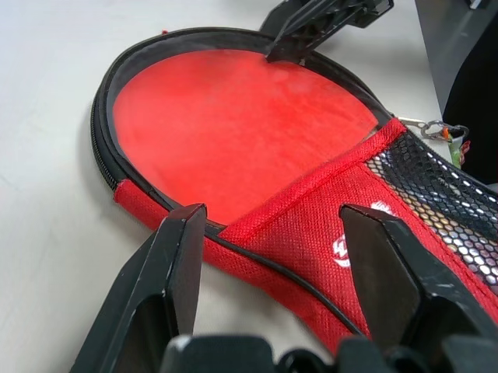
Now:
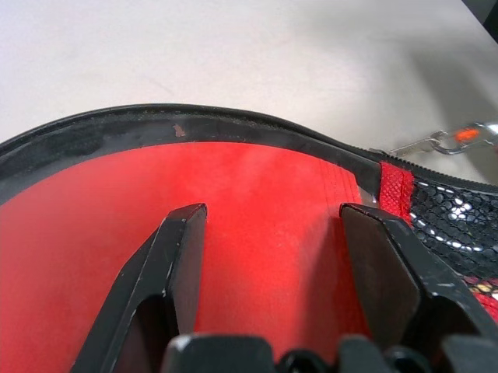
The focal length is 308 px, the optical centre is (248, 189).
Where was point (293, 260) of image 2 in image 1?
[222, 99]
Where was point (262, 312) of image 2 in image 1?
[198, 115]
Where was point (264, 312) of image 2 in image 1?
[200, 116]
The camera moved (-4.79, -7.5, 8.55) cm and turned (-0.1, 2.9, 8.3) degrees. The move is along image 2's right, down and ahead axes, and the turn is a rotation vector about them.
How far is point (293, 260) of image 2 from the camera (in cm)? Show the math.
Match in image 1: (222, 99)
Lens distortion: small
With the camera's turn undone = (222, 99) rotated by (0.1, -2.9, -8.3) degrees = (193, 104)
Shift in y = 104 - 260 = -156 px
Pixels from centre = 104 - 189 = -85 px
Depth = (focal length * move down - pixels from centre * move ahead) / shift = (308 * (-7.5) - (-85) * 8.55) / (-156) = (-2310 - (-726.75)) / (-156) = -1583.25 / (-156) = 10.1 cm
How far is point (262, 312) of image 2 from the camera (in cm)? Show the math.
Match in image 1: (198, 115)
Lens distortion: small
With the camera's turn undone = (198, 115) rotated by (0.1, -2.9, -8.3) degrees = (172, 123)
Shift in y = 123 - 312 = -189 px
Pixels from centre = 123 - 189 = -66 px
Depth = (focal length * move down - pixels from centre * move ahead) / shift = (308 * (-7.5) - (-66) * 8.55) / (-189) = (-2310 - (-564.3)) / (-189) = -1745.7 / (-189) = 9.2 cm
